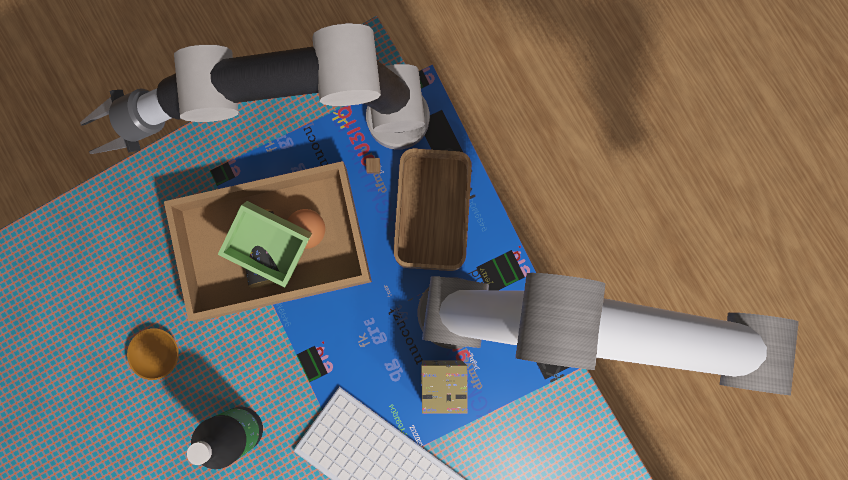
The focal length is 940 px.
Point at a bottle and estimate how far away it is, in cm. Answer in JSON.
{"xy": [225, 438], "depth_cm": 136.5}
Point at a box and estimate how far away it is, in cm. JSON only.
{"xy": [444, 387], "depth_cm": 140.1}
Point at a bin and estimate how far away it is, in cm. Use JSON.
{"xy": [266, 236], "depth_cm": 153.8}
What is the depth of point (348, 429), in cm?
156.8
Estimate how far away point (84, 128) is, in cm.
254.4
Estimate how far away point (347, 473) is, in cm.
155.9
